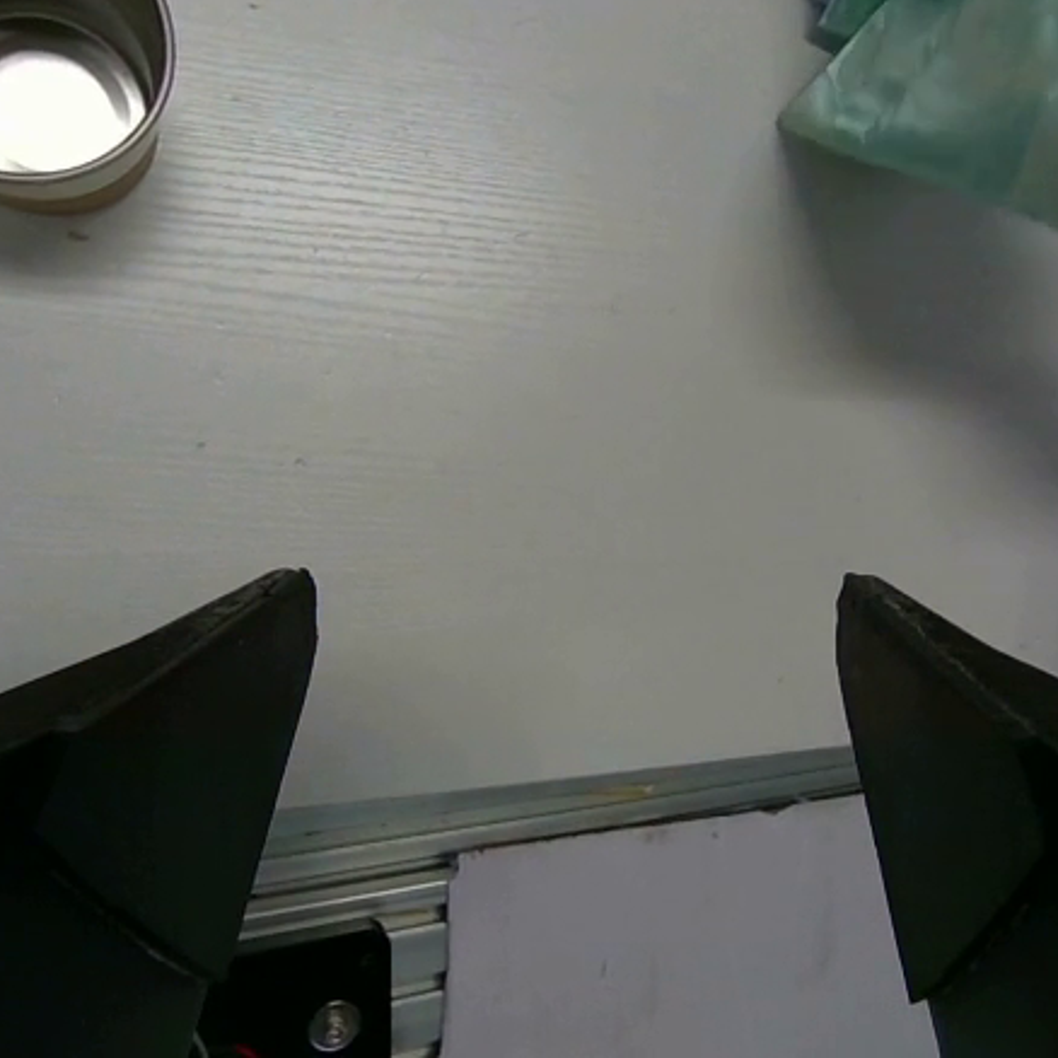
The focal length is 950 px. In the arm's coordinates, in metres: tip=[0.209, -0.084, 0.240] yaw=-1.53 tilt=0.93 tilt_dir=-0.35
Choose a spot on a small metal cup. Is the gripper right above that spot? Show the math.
Small metal cup: pixel (8, 18)
Where the gripper would land: (318, 502)
Gap right in the picture ≈ -0.097 m
Gap up in the picture ≈ 0.158 m
Picture right, in the arm's axes = (cos(yaw), sin(yaw)) = (cos(-1.53), sin(-1.53)) = (0.041, -0.999)
Picture up, in the arm's axes = (-sin(yaw), cos(yaw)) = (0.999, 0.041)
Move = gap right · picture right + gap up · picture up = -0.097 · (0.041, -0.999) + 0.158 · (0.999, 0.041) = (0.154, 0.103) m
New position = tip + move = (0.209, -0.084) + (0.154, 0.103) = (0.363, 0.019) m
Distance to move = √(0.154² + 0.103²) = 0.185 m
Lined up (within 0.02 m)? 0.185 ≥ 0.02, so no
